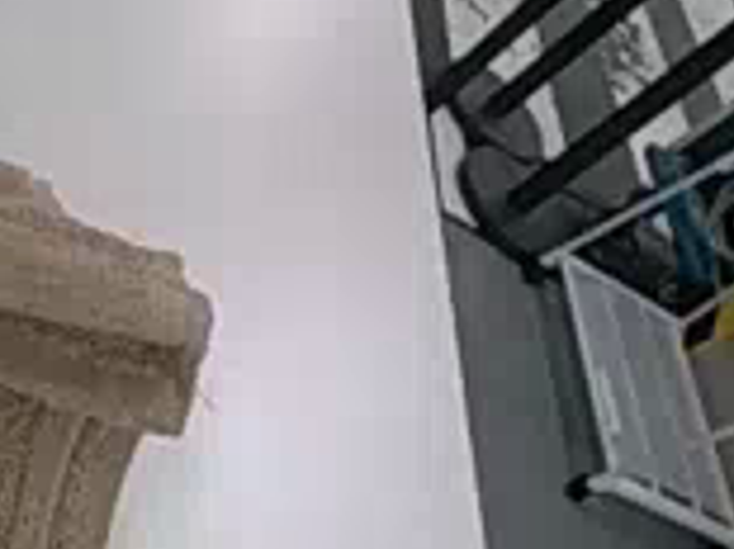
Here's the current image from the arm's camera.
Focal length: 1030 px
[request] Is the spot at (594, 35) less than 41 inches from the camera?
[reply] Nope
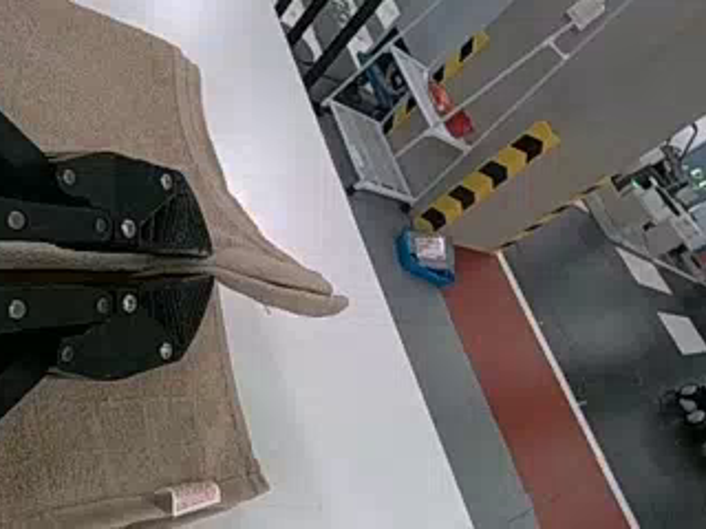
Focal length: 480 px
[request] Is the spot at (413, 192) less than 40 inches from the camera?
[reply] Nope
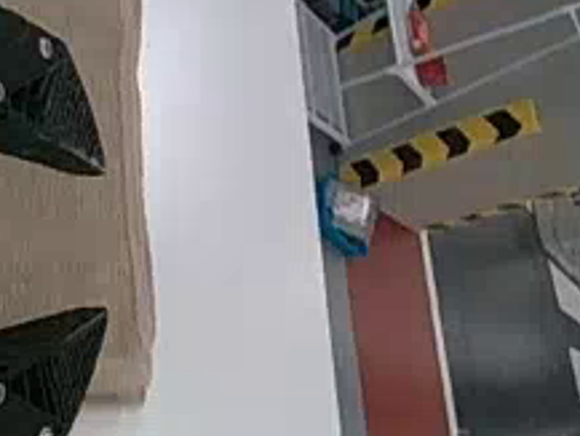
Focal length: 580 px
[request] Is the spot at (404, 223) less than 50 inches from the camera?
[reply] Nope
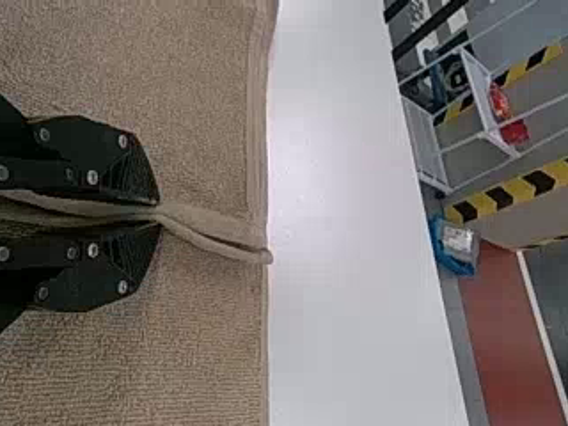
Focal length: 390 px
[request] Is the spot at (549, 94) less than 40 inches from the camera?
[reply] Nope
